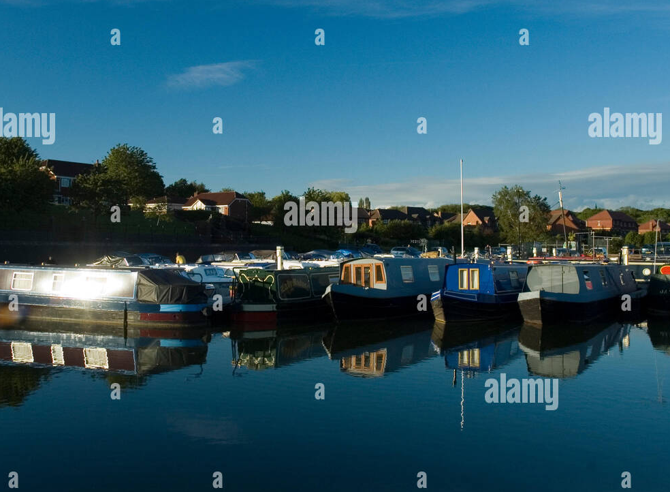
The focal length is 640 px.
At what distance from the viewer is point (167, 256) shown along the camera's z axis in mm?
68361

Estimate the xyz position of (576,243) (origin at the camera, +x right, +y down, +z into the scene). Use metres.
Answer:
(30.09, -0.29, 80.64)

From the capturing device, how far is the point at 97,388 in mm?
16687

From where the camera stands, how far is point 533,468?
11.4 m

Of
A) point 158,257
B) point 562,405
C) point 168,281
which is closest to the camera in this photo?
point 562,405

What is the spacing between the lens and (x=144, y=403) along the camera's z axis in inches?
605

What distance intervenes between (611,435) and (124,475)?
9.66 meters

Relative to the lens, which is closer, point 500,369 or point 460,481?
point 460,481

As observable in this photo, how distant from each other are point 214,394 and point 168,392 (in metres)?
1.22

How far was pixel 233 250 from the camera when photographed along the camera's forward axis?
7363cm

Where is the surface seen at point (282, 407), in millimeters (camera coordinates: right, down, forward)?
(-1248, 3865, 15276)

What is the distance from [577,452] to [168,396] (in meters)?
9.59

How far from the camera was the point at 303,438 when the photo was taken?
12859 millimetres

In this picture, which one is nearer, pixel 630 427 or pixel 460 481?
pixel 460 481

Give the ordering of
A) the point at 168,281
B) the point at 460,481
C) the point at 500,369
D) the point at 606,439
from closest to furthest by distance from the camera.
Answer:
the point at 460,481 < the point at 606,439 < the point at 500,369 < the point at 168,281

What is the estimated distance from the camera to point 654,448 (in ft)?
41.4

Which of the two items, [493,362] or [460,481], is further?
[493,362]

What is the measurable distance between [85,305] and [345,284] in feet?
36.6

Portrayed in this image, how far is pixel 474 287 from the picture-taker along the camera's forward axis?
98.0 feet

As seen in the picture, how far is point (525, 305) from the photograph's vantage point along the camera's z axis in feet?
93.3

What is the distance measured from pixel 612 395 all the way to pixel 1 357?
60.5 ft

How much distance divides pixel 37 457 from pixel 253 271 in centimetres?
1696

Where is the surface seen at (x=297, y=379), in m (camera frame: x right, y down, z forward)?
(-1.08, 3.82, 18.26)
